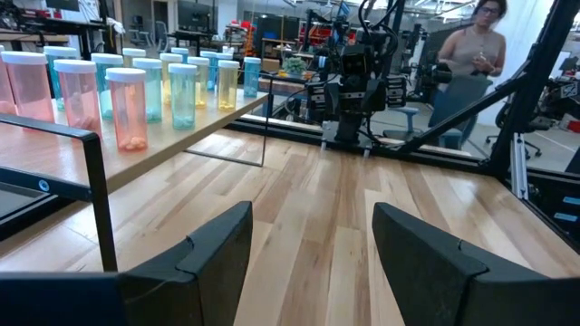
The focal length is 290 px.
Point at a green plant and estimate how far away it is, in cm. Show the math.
Pixel: (294, 66)
Edges: (283, 65), (305, 65)
Size in pixels = 305 - 283 = 22 px
Physical size ≈ 15.2 cm
Depth = focal length × physical size / size in pixels = 290 × 15.2 / 22 = 200.4 cm
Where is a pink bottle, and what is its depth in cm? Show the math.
Pixel: (125, 78)
Edges: (125, 68), (128, 151)
Size in pixels = √((128 - 125)² + (151 - 68)²) = 83 px
Physical size ≈ 6.1 cm
Depth = focal length × physical size / size in pixels = 290 × 6.1 / 83 = 21.3 cm
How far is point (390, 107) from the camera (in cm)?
55.0
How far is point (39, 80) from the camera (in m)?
0.232
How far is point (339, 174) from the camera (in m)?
0.595
